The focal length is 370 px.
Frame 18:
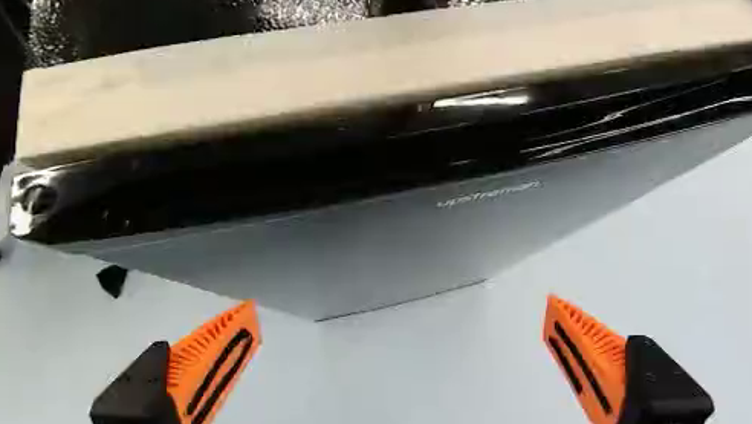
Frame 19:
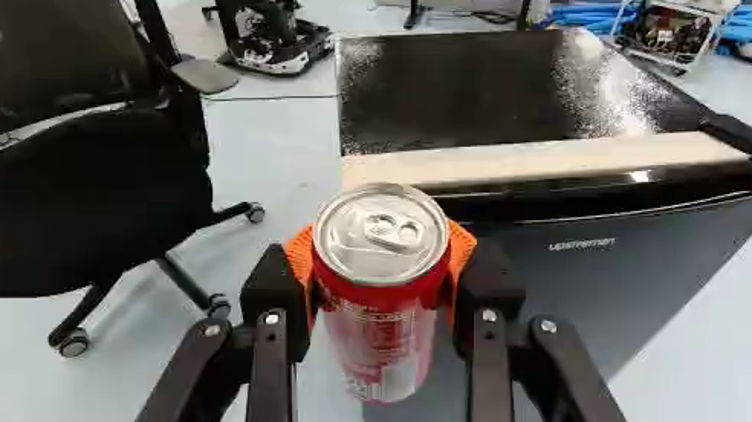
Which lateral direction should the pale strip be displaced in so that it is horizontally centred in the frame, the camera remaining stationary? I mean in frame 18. right
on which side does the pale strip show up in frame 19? right
